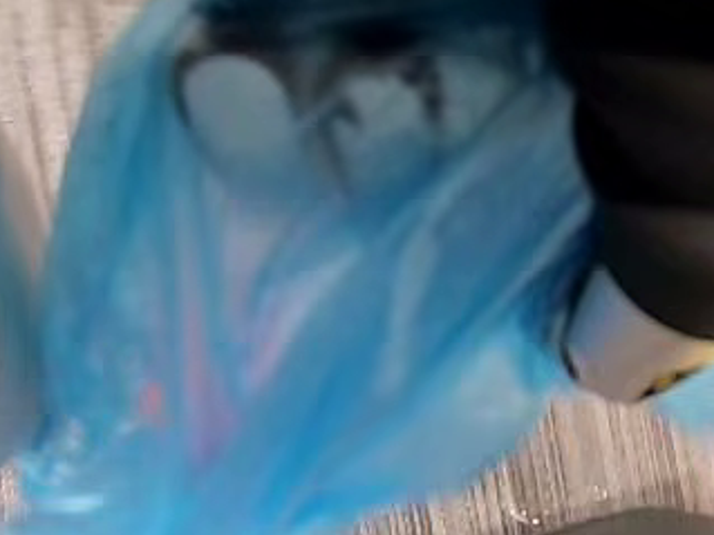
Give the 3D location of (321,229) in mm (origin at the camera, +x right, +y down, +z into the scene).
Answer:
(-5, -5, 96)

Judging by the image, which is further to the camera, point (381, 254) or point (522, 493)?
point (522, 493)

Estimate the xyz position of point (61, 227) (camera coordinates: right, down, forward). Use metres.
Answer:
(-0.045, -0.006, 0.116)

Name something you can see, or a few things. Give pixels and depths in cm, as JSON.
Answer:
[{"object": "blue bag", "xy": [271, 361], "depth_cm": 10.7}]

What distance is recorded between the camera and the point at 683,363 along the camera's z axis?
0.284 feet

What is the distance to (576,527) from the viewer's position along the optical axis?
63.0 centimetres

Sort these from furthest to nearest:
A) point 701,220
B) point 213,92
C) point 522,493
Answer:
point 522,493 > point 213,92 > point 701,220

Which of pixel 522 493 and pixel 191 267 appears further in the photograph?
pixel 522 493

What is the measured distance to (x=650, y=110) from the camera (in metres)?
0.058

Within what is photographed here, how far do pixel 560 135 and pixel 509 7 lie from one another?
0.64 inches

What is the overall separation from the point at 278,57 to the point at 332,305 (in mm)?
34

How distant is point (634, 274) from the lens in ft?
0.241

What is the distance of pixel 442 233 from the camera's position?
94 mm

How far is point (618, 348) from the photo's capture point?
89 millimetres

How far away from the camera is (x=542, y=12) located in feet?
0.237

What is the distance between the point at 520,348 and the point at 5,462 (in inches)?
3.90

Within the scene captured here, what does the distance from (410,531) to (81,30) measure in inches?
19.15

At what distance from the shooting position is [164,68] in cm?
9.0
